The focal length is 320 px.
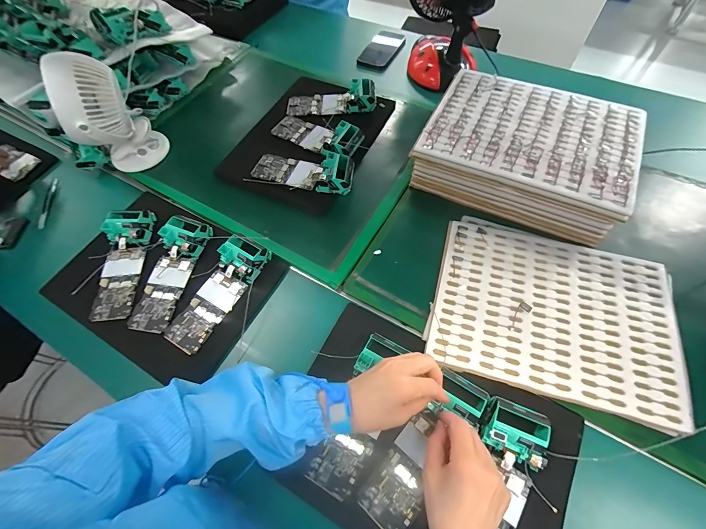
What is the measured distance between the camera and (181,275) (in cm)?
53.5

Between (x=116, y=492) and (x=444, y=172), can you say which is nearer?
(x=116, y=492)

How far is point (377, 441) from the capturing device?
1.355 ft

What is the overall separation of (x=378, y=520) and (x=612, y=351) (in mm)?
368

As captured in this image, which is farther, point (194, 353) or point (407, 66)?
point (407, 66)

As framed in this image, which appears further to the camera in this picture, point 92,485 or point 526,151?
point 526,151

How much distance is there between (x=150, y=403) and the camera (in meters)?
0.35

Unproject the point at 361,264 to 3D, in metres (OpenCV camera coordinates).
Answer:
(0.013, 0.000, 0.536)

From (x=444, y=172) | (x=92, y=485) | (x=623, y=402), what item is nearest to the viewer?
(x=92, y=485)

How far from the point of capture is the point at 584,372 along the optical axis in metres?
0.42

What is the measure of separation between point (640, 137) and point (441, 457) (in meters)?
0.56

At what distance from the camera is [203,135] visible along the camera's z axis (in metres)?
0.70

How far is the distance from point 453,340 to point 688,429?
0.28 m

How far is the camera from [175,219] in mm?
557

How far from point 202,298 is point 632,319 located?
0.63m

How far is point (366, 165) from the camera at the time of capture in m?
0.64

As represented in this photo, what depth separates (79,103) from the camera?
483 millimetres

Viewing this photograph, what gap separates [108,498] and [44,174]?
662 mm

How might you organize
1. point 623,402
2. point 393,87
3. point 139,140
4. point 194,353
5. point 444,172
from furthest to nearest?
point 393,87 > point 139,140 > point 444,172 > point 194,353 > point 623,402

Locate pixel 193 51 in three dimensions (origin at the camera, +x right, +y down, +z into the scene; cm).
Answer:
(-34.7, -46.3, 70.4)

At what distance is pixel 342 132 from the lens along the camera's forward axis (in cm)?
62.6

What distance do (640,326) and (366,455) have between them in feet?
1.34

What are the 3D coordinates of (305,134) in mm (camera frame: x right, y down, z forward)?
(-97, -265, 659)
